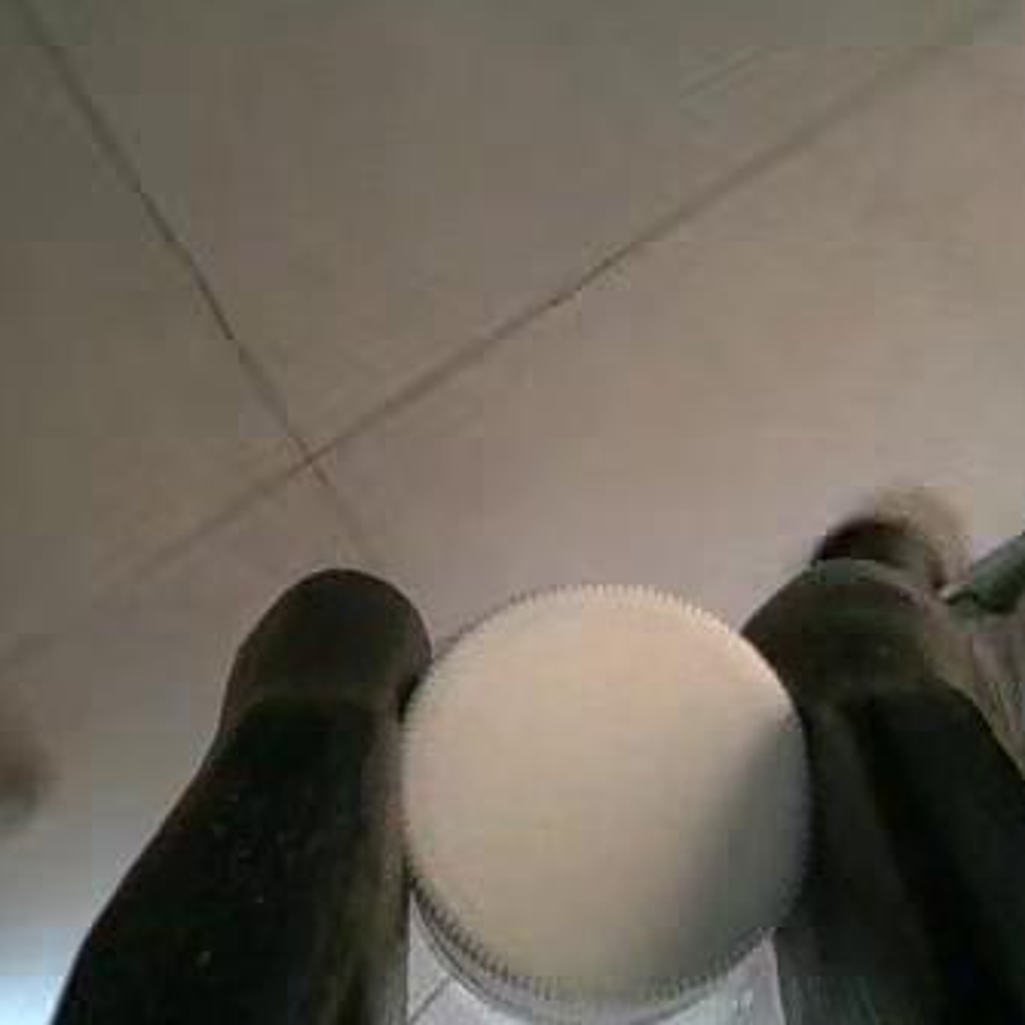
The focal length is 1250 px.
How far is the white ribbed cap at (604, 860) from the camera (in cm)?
8.3
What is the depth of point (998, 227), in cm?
57.8
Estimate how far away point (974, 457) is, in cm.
58.8
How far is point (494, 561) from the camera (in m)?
0.63
